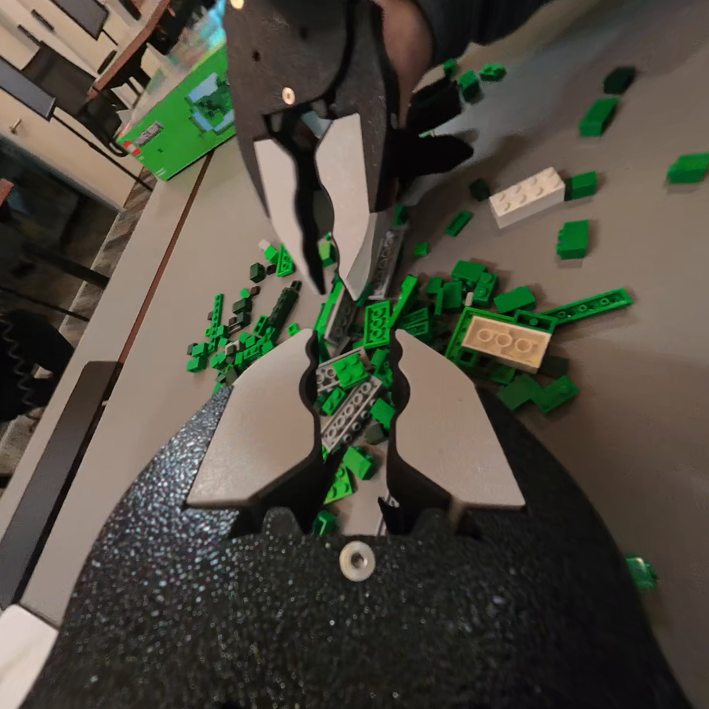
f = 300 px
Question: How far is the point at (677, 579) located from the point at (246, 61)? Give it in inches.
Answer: 10.6 inches.

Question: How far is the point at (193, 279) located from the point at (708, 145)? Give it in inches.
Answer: 15.8 inches.

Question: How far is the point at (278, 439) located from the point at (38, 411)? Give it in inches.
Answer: 93.5 inches.

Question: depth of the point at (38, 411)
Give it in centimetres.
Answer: 166.2 centimetres.

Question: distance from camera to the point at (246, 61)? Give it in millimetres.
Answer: 143 millimetres.

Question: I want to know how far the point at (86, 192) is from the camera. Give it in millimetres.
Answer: 3093 millimetres.

